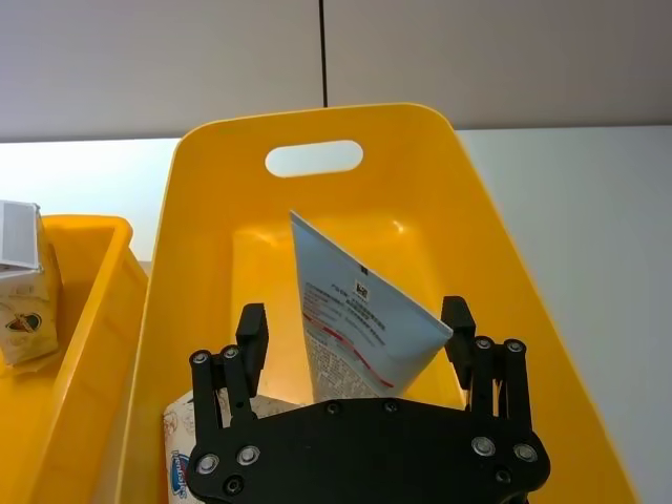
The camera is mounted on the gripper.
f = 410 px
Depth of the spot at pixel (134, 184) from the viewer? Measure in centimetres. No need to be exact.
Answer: Approx. 44 cm.
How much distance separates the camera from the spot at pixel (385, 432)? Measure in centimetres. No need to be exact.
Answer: Approx. 11 cm.
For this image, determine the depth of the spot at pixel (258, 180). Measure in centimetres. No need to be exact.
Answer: Approx. 35 cm.
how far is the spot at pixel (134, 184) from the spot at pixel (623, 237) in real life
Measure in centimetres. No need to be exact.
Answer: Approx. 50 cm.
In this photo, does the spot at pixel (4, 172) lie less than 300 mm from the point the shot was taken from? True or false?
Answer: False.
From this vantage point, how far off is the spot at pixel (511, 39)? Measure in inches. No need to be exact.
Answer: Approx. 16 in.
